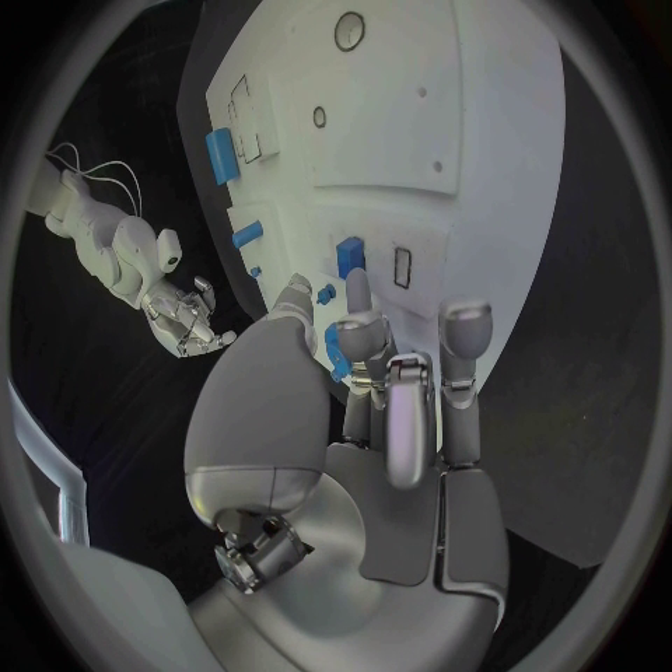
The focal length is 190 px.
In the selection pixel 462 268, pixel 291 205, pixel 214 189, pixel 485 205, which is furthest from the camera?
pixel 214 189

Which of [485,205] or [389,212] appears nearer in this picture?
[485,205]

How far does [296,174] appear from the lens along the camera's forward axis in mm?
144

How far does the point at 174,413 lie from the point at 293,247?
40.88 inches

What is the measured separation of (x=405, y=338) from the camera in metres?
0.156

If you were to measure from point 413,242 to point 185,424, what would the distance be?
42.05 inches

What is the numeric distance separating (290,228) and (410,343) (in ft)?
0.507

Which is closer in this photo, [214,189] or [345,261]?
[345,261]

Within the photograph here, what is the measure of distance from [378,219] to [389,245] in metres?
0.016

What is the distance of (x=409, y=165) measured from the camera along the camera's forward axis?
80 mm

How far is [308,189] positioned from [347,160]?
55 mm

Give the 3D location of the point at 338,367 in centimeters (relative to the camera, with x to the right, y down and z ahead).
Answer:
(-0.1, 3.1, 22.8)

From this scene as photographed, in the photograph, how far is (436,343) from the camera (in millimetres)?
134

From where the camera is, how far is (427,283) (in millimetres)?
109

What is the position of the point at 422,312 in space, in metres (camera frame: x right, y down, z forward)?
(0.057, -0.013, 0.123)

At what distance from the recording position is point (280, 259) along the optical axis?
8.58 inches

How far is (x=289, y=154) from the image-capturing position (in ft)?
0.448

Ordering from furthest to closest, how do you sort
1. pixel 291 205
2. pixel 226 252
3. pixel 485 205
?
pixel 226 252 > pixel 291 205 > pixel 485 205

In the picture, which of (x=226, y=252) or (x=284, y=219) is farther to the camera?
(x=226, y=252)

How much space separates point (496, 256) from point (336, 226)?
0.362 ft

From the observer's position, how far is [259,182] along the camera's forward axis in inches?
7.25

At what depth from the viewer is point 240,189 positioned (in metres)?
0.221

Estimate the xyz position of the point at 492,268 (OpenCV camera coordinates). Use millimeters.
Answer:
(84, -30, 81)
